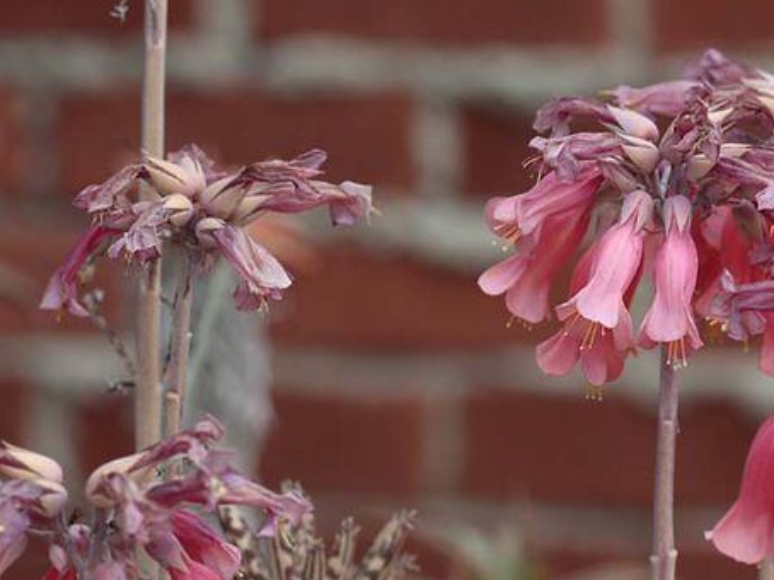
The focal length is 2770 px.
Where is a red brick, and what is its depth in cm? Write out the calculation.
Location: (242, 133)
Endpoints: (58, 130), (406, 133)
Apparent span = √((406 - 58)² + (133 - 130)²) = 348 px
Real span ≈ 20.0 cm
Distance = focal length × real span / apparent span = 2770 × 20.0 / 348 = 159.2 cm
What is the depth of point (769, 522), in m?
0.770
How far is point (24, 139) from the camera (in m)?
1.600
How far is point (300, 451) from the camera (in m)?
1.635
